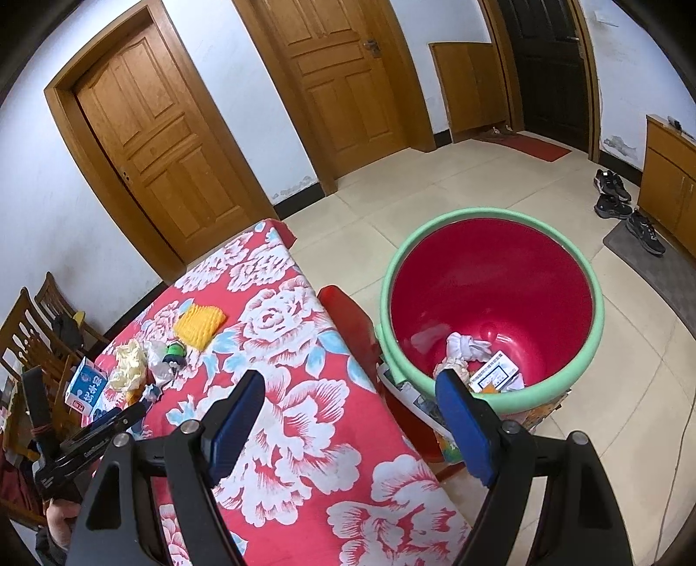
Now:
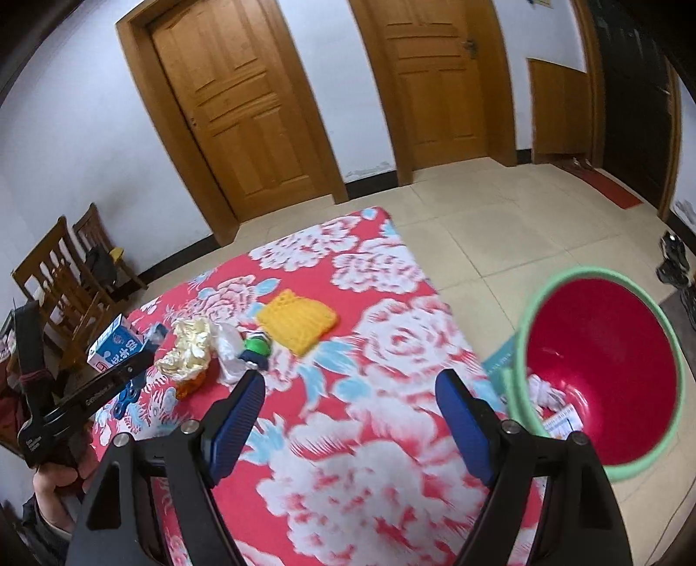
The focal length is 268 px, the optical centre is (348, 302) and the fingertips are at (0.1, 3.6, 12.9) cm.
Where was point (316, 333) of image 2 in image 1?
[210, 329]
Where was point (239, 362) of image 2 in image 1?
[163, 365]
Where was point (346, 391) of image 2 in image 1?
[231, 365]
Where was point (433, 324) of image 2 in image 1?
[293, 298]
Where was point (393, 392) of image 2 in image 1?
[261, 357]
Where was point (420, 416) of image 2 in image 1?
[279, 370]
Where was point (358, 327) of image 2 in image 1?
[241, 316]
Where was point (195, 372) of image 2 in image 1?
[136, 381]
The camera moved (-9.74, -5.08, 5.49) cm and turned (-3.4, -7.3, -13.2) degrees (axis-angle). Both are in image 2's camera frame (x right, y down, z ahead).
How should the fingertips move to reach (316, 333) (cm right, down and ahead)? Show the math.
Match in image 1: (210, 329)
Lens distortion: too large to triangulate
Depth by eye ≈ 25.8 cm
Right of the camera = (x - centre x) · depth / focal length = (316 - 348) · 25.8 / 268 = -3.1 cm
Down from the camera = (y - centre y) · depth / focal length = (333 - 302) · 25.8 / 268 = 3.0 cm
Offset = (right, down, depth) - fingertips = (-3.1, 3.0, 25.8) - (0.1, 3.6, 12.9) = (-3.2, -0.6, 12.9) cm
Would closing now pinch that exact spot? no
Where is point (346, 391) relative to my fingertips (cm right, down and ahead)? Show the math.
Match in image 1: (231, 365)
Lens distortion: too large to triangulate
Depth by eye ≈ 21.7 cm
Right of the camera ≈ -0.2 cm
Down from the camera ≈ 7.5 cm
Offset = (right, down, depth) - fingertips = (-0.2, 7.5, 21.7) - (0.1, 3.6, 12.9) = (-0.3, 3.9, 8.8) cm
Would closing now pinch that exact spot? no
